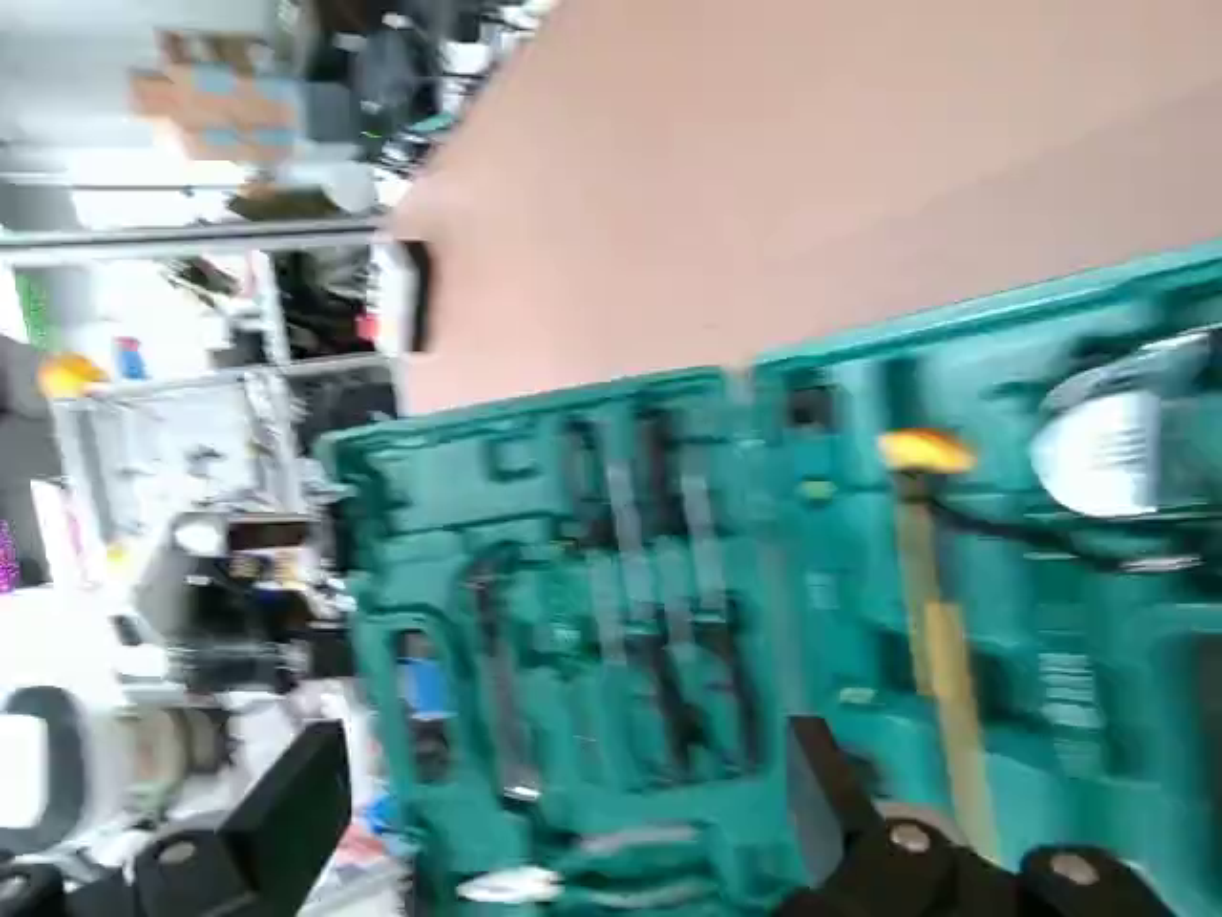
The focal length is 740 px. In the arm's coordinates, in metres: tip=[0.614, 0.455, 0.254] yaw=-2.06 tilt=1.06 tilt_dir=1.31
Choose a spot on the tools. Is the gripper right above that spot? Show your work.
Tools: at (632, 574)
Going straight down, the gripper lands at: (1124, 517)
Offset right in the picture: about -0.212 m
Offset up in the picture: about -0.093 m
Picture right, in the arm's axes = (cos(yaw), sin(yaw)) = (cos(-2.06), sin(-2.06)) = (-0.470, -0.883)
Picture up, in the arm's axes = (-sin(yaw), cos(yaw)) = (0.883, -0.470)
Move = offset right * picture right + offset up * picture up = -0.212 * (-0.470, -0.883) + (-0.093) * (0.883, -0.470) = (0.018, 0.231) m
Target = tip + move = (0.614, 0.455) + (0.018, 0.231) = (0.632, 0.686) m
Distance to move = sqrt(0.018^2 + 0.231^2) = 0.232 m
Lined up (within 0.02 m)? 0.232 >= 0.02, so no
